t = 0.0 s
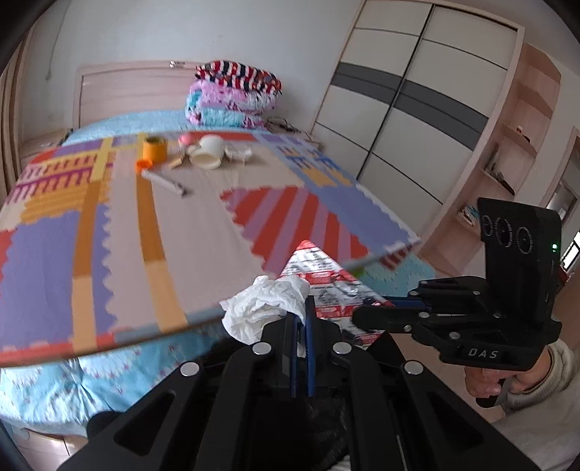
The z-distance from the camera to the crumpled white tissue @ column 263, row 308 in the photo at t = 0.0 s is 12cm.
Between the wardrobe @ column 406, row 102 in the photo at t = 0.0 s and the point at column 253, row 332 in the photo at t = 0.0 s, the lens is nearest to the point at column 253, row 332 in the photo at t = 0.0 s.
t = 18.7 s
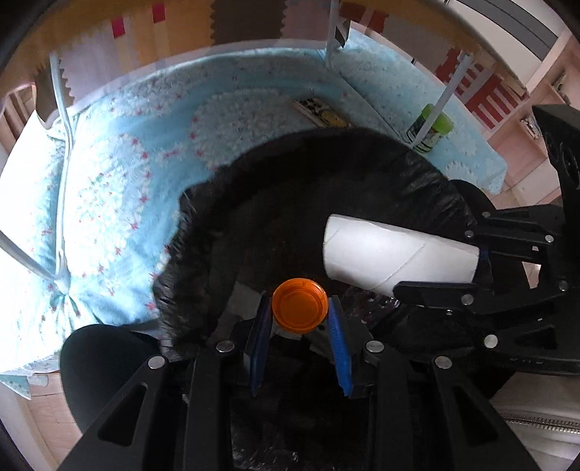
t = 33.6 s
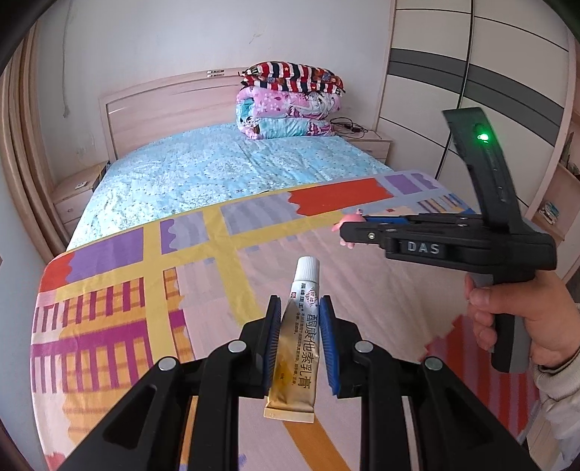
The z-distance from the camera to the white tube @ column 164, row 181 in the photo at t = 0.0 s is 31cm.
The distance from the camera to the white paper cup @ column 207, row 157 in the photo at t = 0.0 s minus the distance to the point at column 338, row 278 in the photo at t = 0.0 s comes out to 21cm.
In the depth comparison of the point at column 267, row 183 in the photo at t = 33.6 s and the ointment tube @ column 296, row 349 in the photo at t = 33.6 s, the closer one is the ointment tube @ column 296, row 349 in the photo at t = 33.6 s.
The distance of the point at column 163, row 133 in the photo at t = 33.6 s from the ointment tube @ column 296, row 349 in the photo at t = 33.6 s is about 180cm.
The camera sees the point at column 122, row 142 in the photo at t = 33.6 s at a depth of 127cm.
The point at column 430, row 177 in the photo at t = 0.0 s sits 149cm from the camera.
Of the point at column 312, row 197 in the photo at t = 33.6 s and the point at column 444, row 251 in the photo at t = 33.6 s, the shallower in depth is the point at column 444, row 251 in the photo at t = 33.6 s.
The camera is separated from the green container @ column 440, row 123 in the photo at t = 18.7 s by 34cm.
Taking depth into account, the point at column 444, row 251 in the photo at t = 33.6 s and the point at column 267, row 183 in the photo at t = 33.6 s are 81cm apart.
